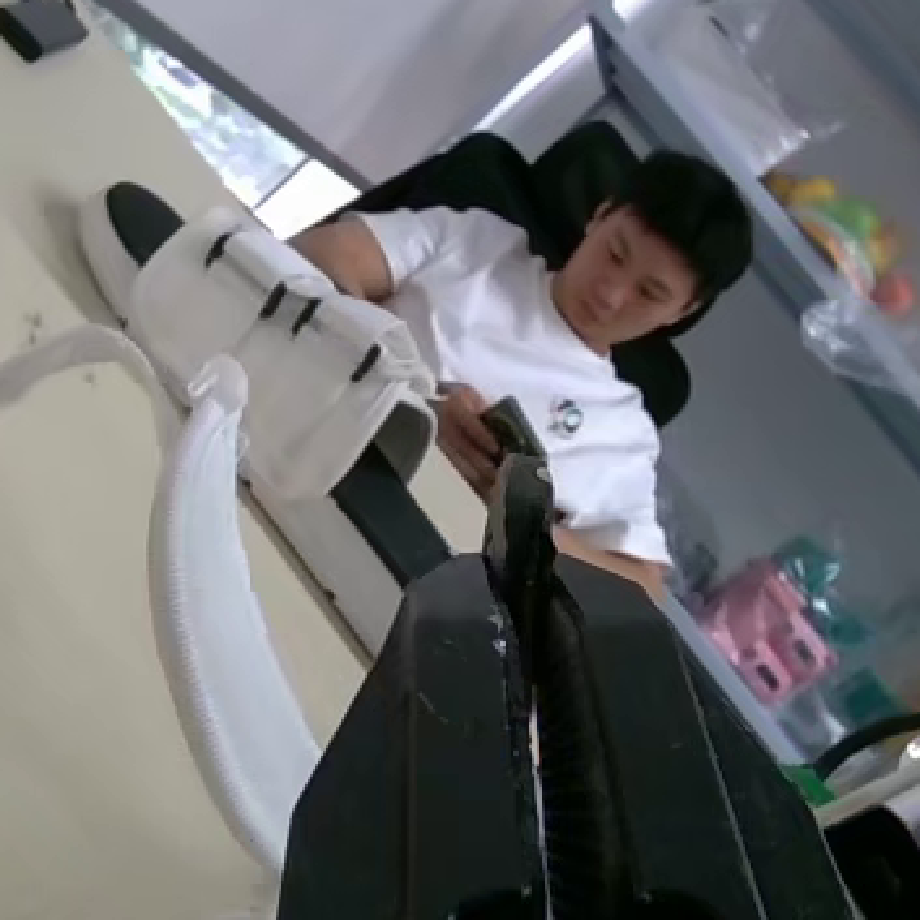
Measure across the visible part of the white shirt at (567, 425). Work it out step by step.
Real size: about 53.5 cm
Edges: (412, 211), (666, 561)
Size in the image = sqrt((666 - 412)^2 + (561 - 211)^2) = 432 px
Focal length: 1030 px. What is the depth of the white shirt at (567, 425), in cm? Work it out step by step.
Depth = focal length * real size / size in the image = 1030 * 53.5 / 432 = 127.6 cm
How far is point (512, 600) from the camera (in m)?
0.090
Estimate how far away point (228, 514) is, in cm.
13.8
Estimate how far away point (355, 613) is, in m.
0.370
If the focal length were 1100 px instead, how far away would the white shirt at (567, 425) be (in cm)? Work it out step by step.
Depth = focal length * real size / size in the image = 1100 * 53.5 / 432 = 136.2 cm
